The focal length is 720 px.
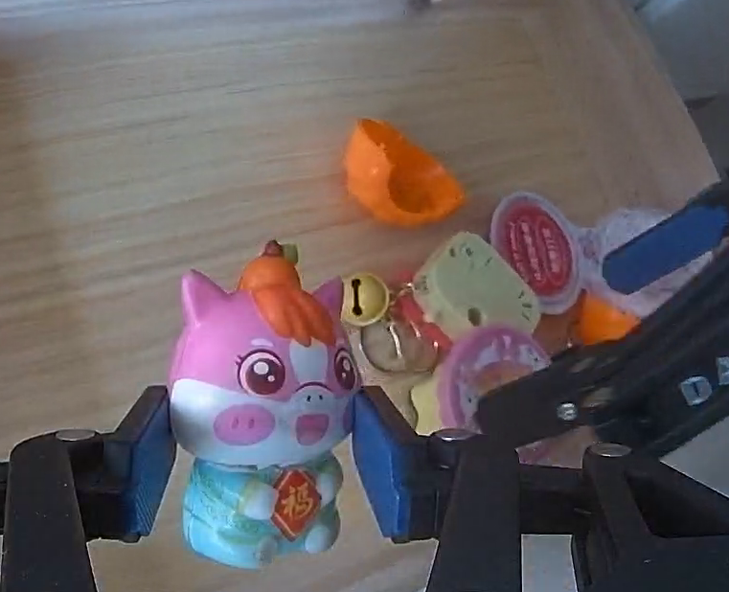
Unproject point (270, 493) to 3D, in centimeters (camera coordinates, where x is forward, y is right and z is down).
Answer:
(12.7, -1.6, 3.6)

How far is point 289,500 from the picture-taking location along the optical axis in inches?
5.04

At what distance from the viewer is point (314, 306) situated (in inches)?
5.31

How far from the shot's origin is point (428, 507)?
0.10 metres

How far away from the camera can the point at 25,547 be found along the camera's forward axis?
70 millimetres

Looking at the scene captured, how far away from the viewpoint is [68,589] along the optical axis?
0.06 meters

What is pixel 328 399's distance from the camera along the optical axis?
0.13m

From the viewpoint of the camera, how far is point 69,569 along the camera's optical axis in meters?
0.07

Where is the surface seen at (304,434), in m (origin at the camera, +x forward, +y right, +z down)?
(0.126, -0.010, 0.025)

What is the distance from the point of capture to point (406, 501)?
10.1cm

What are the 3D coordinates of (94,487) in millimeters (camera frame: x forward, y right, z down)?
(96, -38, 28)

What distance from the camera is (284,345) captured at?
0.13m
